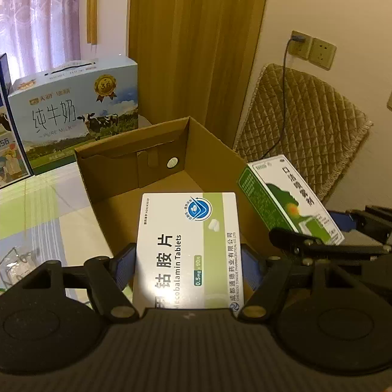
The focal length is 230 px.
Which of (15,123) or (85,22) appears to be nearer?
(15,123)

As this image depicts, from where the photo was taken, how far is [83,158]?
30.8cm

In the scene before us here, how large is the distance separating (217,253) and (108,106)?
415 mm

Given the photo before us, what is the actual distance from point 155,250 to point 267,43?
2.715 feet

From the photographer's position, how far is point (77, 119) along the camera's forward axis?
39.6cm

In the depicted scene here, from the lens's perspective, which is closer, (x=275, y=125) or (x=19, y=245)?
(x=19, y=245)

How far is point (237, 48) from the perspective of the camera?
654 mm

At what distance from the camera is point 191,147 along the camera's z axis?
0.411 meters

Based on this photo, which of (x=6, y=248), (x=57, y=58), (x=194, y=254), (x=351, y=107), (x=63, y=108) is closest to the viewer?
(x=194, y=254)

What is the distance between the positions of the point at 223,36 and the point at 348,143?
0.507 metres

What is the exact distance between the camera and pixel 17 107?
0.973 feet

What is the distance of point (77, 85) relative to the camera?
1.141ft

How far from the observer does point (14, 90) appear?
11.26 inches

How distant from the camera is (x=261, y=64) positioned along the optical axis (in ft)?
2.335

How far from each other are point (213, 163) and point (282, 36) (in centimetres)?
60.0

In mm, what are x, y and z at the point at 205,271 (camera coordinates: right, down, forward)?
(5, 42, 119)

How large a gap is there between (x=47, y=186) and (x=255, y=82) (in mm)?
781

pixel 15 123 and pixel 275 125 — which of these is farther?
pixel 275 125

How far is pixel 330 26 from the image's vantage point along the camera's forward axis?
434 mm

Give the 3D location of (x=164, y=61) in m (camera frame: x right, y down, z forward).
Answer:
(-0.088, -0.385, 0.554)

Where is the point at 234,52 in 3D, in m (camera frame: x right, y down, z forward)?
(0.138, -0.498, 0.664)

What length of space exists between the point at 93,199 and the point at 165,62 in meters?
0.441

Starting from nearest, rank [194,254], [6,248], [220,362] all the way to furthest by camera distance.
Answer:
1. [220,362]
2. [194,254]
3. [6,248]
